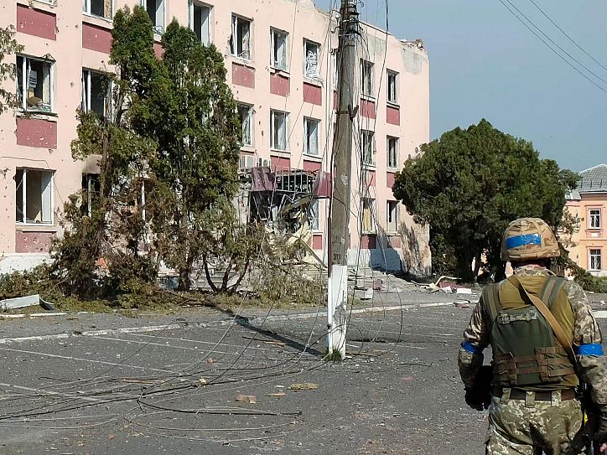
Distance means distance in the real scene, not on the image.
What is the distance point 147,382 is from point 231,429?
9.78 feet

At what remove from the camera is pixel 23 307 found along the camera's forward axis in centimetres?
2120

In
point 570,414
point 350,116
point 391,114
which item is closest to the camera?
point 570,414

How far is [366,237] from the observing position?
1577 inches

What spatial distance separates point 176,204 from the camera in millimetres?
23181

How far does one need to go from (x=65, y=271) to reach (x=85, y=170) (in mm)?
4634

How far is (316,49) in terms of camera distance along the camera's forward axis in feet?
125

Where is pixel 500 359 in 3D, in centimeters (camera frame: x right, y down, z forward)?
(96, 65, 472)

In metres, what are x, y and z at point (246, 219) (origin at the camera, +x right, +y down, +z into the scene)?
(-1.93, -0.28, 31.75)

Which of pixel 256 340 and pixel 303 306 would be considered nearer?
pixel 256 340

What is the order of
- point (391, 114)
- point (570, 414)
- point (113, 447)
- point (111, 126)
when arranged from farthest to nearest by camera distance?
point (391, 114) → point (111, 126) → point (113, 447) → point (570, 414)

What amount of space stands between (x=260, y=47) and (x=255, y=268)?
12284mm

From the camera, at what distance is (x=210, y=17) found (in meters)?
32.1

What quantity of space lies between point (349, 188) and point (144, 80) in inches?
398

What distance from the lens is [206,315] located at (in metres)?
21.8

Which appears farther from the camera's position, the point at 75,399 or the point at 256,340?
the point at 256,340

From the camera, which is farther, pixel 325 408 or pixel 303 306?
pixel 303 306

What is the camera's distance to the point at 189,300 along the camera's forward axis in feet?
78.7

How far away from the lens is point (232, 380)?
40.3 ft

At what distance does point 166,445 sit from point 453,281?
103 feet

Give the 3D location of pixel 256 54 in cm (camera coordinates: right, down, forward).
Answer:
(-172, -626, 3437)

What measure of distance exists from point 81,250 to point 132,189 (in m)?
1.96
